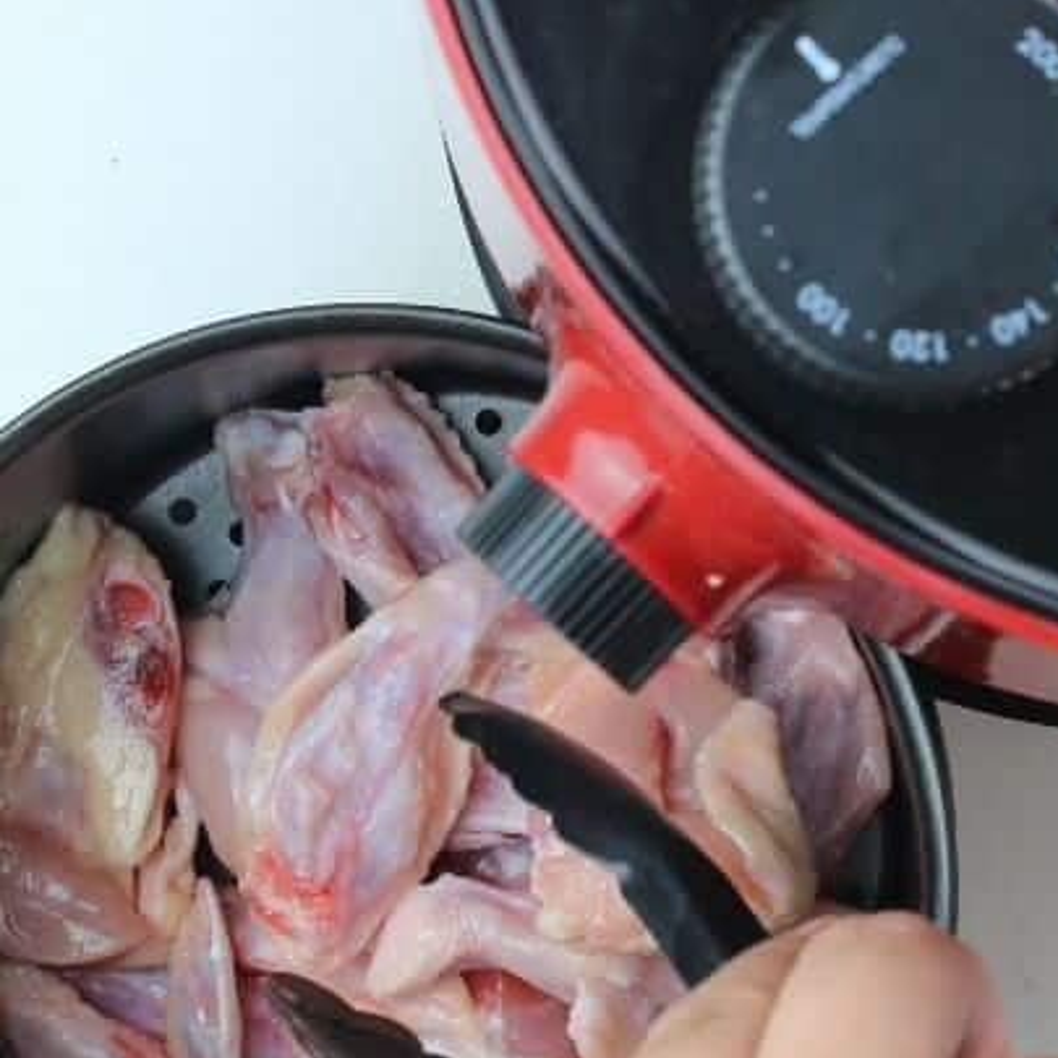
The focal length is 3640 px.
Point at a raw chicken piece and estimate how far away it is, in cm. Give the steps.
Position in the image: (257, 620)
Endpoints: (225, 865), (288, 416)
Size in the image = √((288 - 225)² + (865 - 416)²) = 453 px
Actual size ≈ 8.0 cm
Depth = focal length · actual size / size in the image = 3640 · 8.0 / 453 = 64.3 cm
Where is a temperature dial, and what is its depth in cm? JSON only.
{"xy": [923, 178], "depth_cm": 45.0}
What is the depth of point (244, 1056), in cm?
64.9
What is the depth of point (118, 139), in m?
0.662
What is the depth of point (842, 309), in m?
0.450
